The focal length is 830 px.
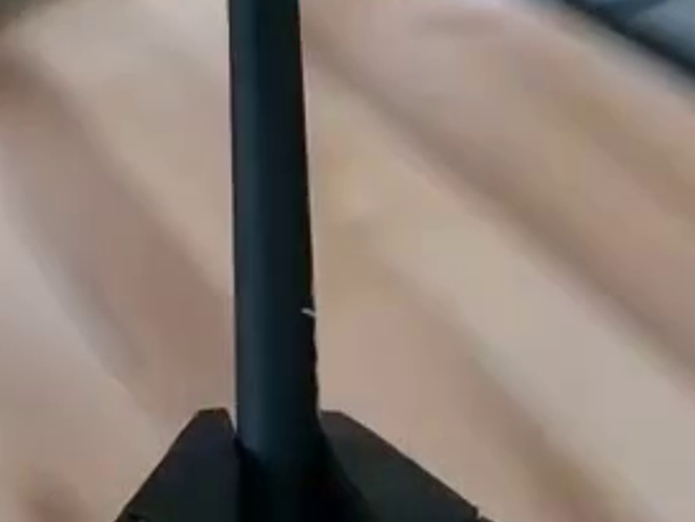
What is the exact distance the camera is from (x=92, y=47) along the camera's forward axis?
371 mm

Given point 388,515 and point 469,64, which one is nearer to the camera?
point 388,515

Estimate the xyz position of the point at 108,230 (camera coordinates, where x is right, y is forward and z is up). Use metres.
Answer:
(-0.088, 0.295, 0.011)

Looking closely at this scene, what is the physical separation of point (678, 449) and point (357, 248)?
11.3 cm

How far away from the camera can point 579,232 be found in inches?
11.17

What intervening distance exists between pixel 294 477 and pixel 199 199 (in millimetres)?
228

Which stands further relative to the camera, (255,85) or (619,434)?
(619,434)

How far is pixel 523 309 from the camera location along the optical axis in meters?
0.264

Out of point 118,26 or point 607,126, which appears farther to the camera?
point 118,26

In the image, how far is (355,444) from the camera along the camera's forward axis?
9.4 cm

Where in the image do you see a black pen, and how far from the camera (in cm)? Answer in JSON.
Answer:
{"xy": [271, 179], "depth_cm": 9.4}

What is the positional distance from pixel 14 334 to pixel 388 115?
0.533 feet

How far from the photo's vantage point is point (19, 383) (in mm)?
253

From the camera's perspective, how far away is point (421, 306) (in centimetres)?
26.7

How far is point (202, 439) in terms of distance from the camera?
96 mm

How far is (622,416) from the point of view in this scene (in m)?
0.240

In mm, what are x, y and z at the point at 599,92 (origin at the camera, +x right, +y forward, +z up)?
(92, 328, 62)

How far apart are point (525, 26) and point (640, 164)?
0.287 feet
